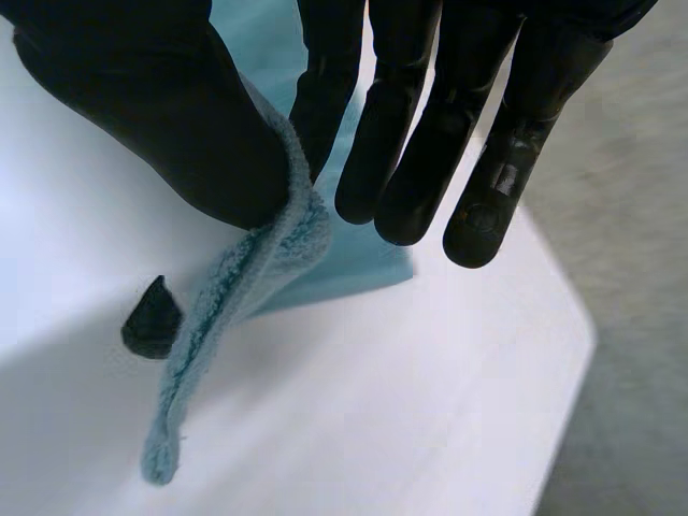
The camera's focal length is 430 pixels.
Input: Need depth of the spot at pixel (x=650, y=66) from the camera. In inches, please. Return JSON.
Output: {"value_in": 21.3}
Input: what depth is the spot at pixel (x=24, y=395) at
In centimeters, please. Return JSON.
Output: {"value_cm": 20.8}
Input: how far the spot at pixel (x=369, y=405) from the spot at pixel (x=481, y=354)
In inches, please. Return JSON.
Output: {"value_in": 6.9}
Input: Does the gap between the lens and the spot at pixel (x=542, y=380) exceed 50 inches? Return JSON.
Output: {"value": false}
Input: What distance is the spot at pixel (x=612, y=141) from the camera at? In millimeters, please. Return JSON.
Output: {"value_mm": 593}
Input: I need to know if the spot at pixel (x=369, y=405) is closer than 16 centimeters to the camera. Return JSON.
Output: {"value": false}
